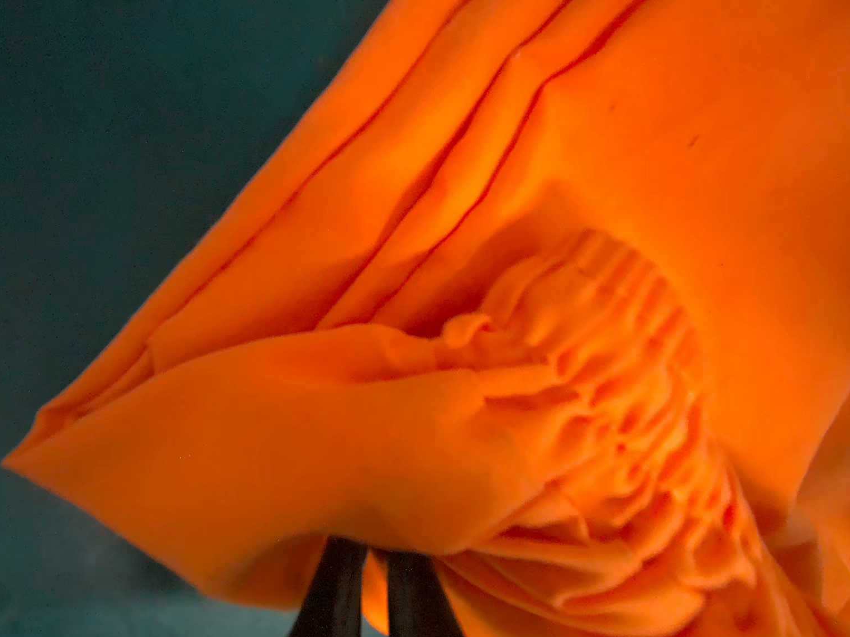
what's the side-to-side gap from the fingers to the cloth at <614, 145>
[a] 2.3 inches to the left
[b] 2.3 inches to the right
[b]
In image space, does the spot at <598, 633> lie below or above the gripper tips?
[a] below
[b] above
[a]
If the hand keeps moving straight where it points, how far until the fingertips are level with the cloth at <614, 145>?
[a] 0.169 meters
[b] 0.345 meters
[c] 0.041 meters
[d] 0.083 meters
[c]
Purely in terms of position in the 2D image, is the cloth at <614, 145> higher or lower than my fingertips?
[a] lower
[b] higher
[b]
